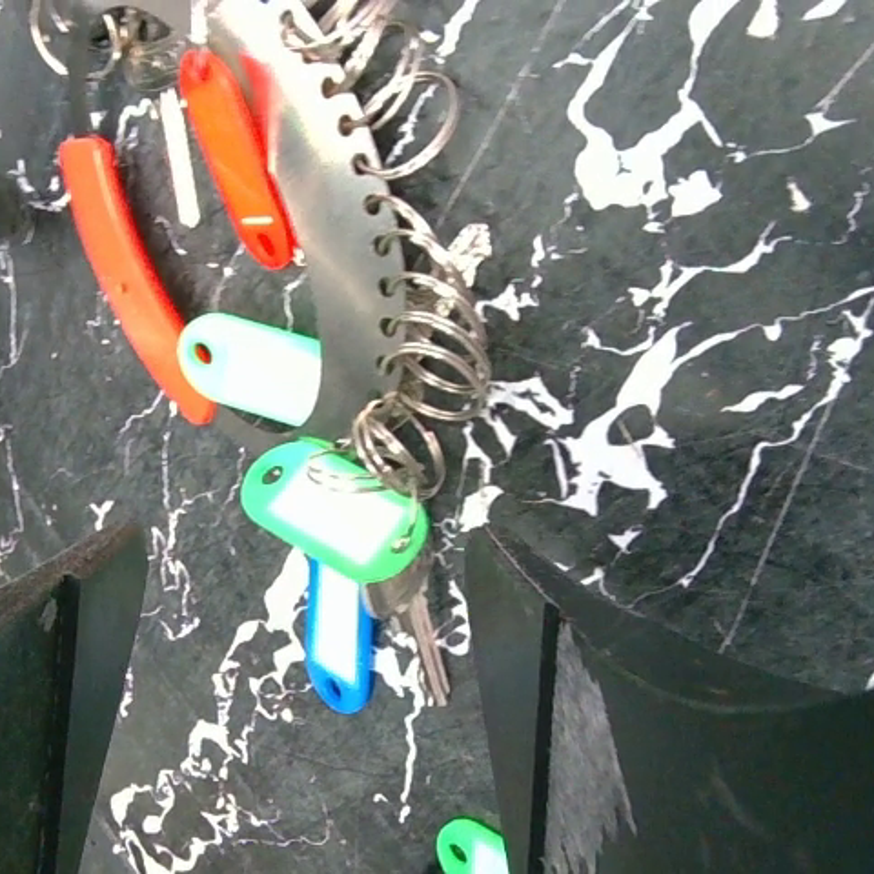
Measured along the approach axis, the fingertips are short of the blue tag at (337, 641) by 9 mm.
The horizontal offset in the image from the tool tip to the blue tag at (337, 641) is 7 mm to the right.
For the fingertips to be even with the green key at (310, 496), the arm must advance 16 mm.
